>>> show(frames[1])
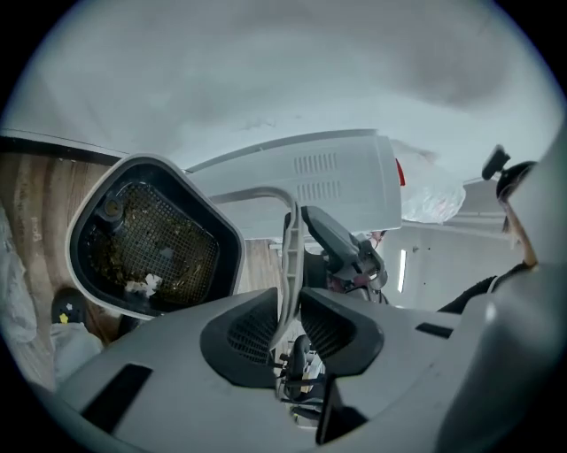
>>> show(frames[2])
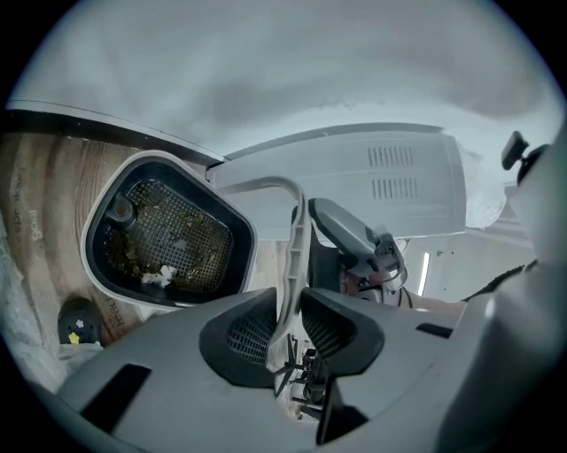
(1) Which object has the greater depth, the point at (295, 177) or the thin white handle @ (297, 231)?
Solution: The point at (295, 177).
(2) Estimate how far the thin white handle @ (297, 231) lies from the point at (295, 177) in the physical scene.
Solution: 26 cm.
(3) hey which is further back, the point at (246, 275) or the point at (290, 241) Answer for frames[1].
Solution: The point at (246, 275).
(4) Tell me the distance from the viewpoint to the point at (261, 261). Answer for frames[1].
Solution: 134 cm.
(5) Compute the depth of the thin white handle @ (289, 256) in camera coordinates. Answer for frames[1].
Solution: 11 cm.
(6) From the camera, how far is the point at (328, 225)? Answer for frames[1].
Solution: 13 cm.
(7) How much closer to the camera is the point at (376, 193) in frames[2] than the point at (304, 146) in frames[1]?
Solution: 7 cm.
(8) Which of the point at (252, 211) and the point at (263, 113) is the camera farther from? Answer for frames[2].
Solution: The point at (252, 211).
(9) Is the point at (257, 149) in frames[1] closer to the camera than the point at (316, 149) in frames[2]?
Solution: No.
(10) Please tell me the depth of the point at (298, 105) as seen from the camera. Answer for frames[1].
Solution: 22 cm.
